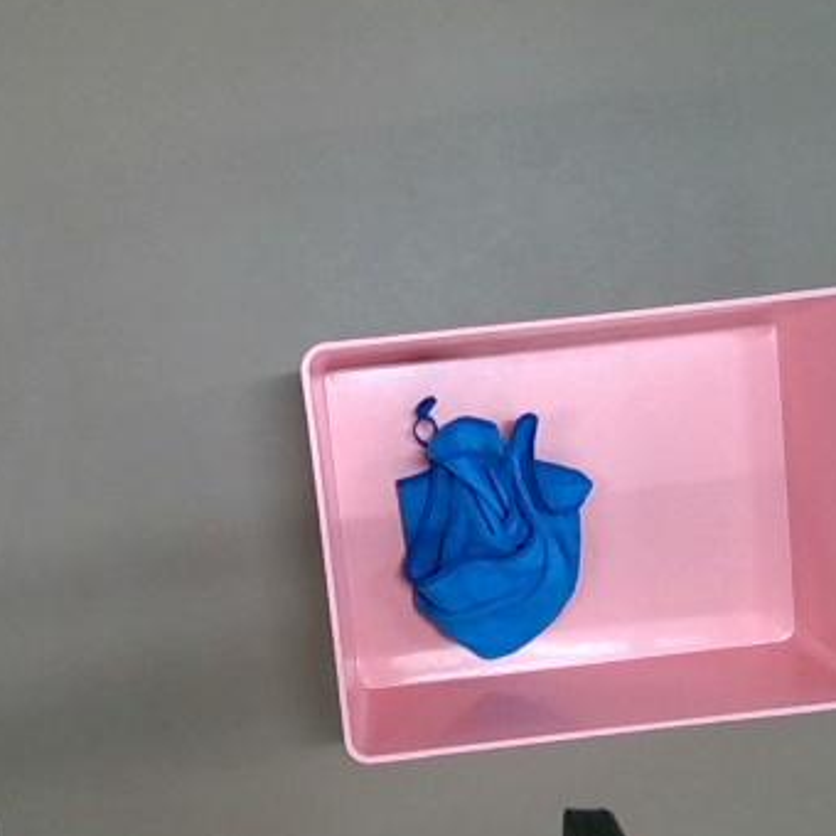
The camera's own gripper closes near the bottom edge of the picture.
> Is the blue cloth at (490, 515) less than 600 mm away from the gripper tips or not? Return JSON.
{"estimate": true}
